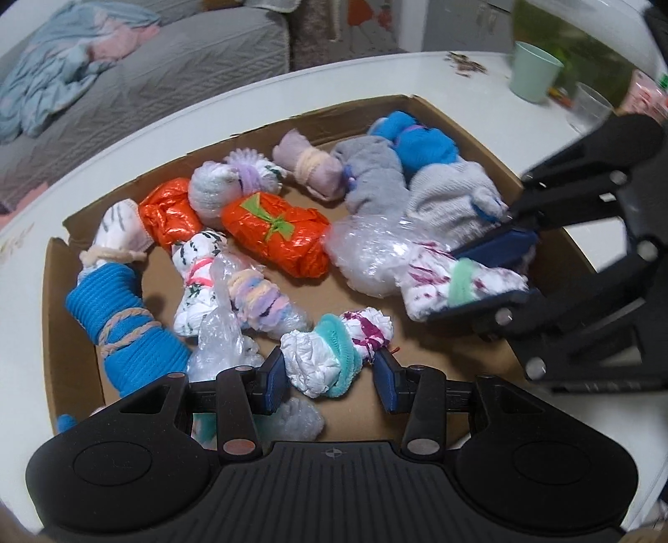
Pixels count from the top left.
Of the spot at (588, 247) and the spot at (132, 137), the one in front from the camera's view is the spot at (588, 247).
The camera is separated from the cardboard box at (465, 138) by 19 cm.
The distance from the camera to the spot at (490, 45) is 80 cm.
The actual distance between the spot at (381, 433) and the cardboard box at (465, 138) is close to 19 cm.
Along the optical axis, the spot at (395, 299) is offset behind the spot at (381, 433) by 3 cm.
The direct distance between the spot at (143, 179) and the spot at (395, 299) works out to 18 cm.
